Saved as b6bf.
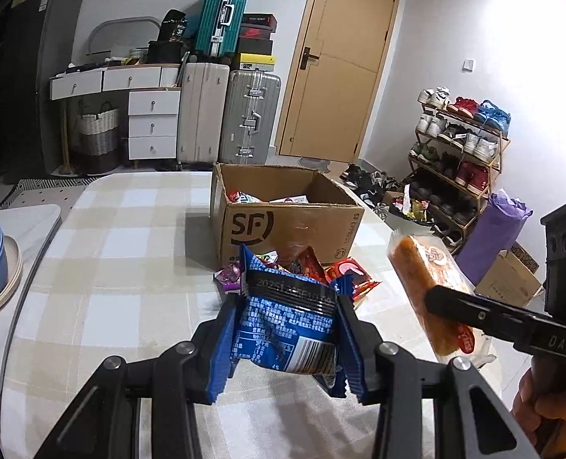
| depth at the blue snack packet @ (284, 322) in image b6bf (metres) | 0.098 |
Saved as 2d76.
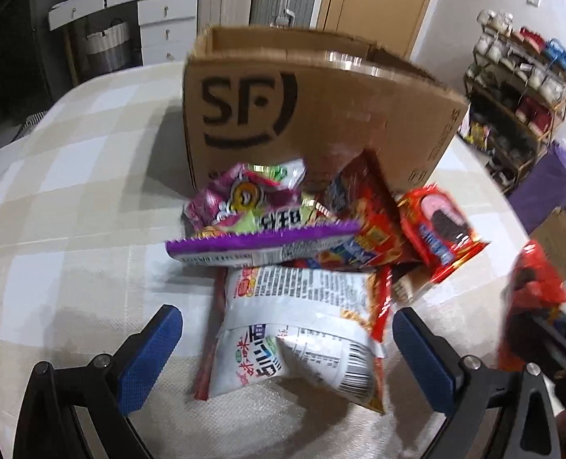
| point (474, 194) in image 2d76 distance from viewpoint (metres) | 0.232 |
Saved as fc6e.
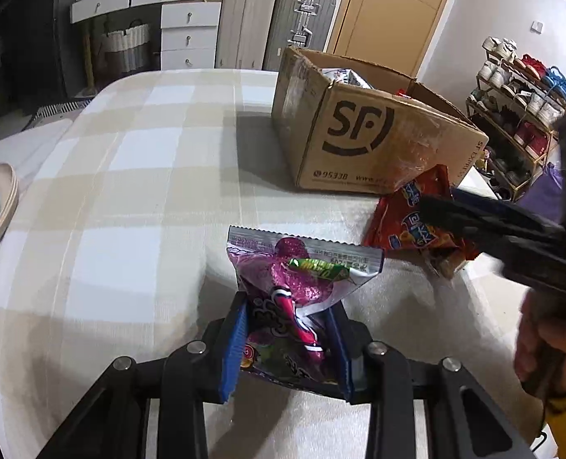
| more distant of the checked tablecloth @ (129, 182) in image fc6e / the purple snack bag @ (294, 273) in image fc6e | checked tablecloth |
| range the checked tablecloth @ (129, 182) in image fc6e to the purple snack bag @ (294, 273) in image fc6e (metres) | 0.219 |
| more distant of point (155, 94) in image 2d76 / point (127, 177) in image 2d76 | point (155, 94) in image 2d76 |
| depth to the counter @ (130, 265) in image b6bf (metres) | 0.319 |
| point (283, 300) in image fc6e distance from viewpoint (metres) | 0.099 |
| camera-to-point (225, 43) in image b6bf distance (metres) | 1.525 |
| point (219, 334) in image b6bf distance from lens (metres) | 0.083 |
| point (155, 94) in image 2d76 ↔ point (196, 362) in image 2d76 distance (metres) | 0.311 |
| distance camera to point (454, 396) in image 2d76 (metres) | 0.048 |
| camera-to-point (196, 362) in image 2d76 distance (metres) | 0.112 |
